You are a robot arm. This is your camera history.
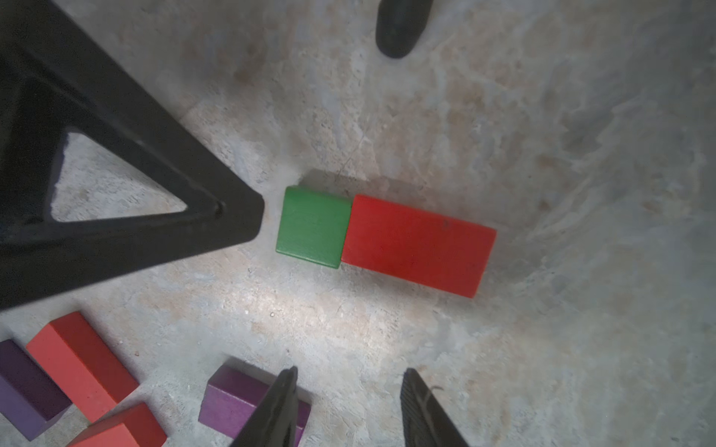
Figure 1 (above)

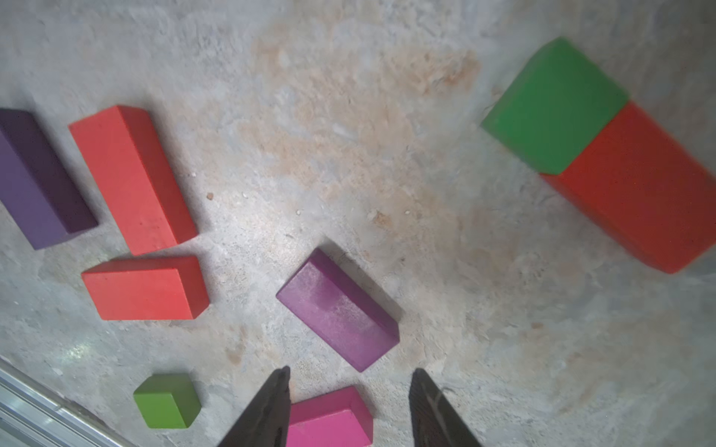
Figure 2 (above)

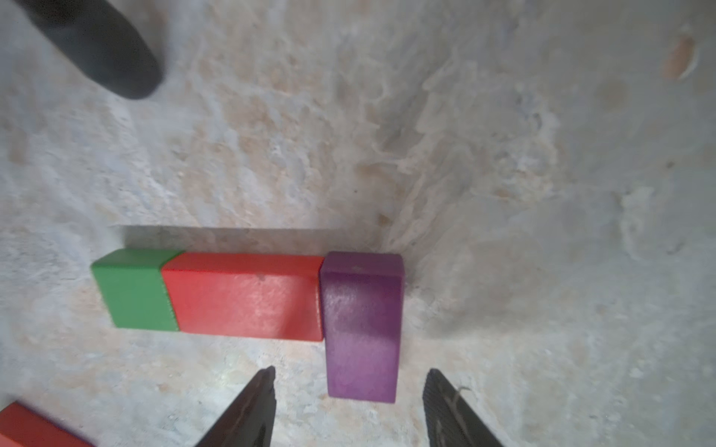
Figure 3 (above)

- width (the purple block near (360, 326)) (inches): 1.2
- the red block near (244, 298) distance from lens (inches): 3.8
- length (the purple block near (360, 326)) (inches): 2.3
